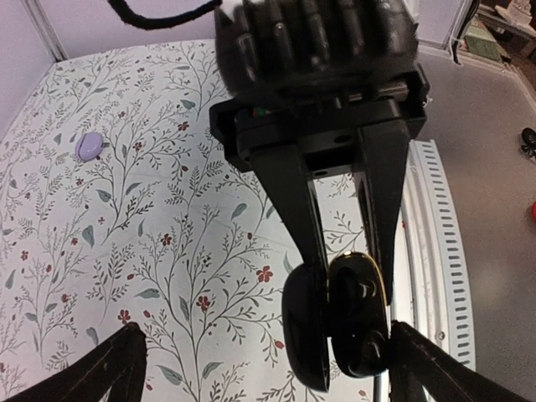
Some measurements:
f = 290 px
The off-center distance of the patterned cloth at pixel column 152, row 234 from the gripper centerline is 5.4 inches left.
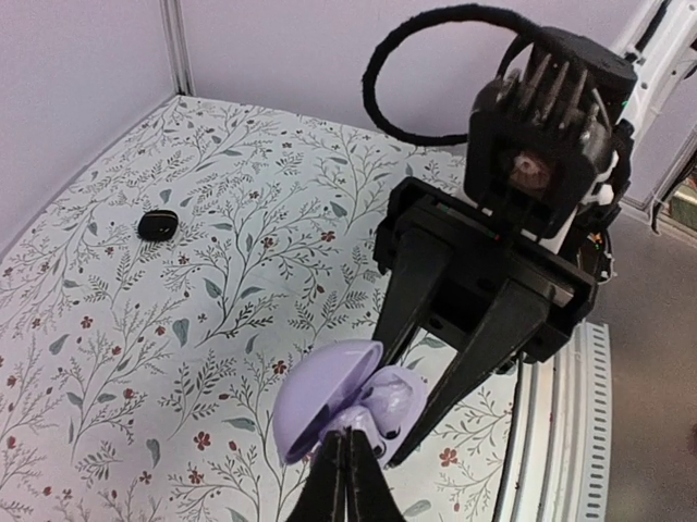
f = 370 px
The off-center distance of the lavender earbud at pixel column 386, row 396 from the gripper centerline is 0.5 inches right.
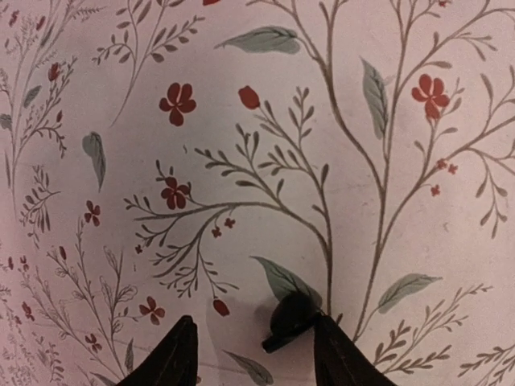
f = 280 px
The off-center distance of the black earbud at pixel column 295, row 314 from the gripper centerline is 0.6 inches right.
